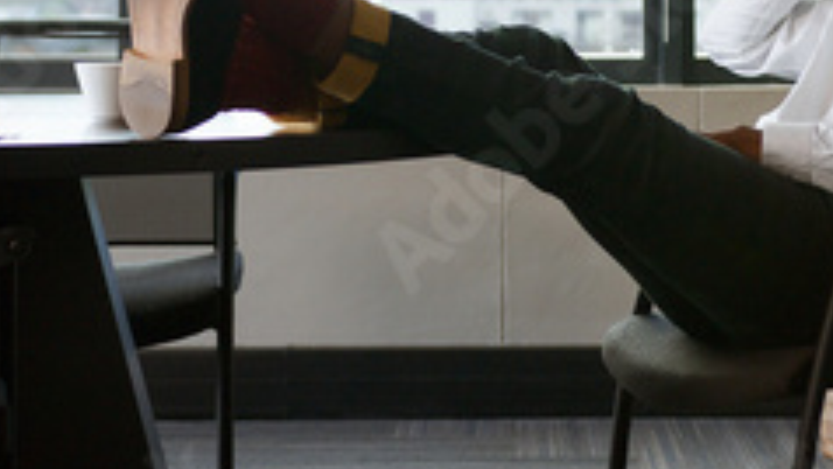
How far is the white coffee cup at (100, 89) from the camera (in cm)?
196.1
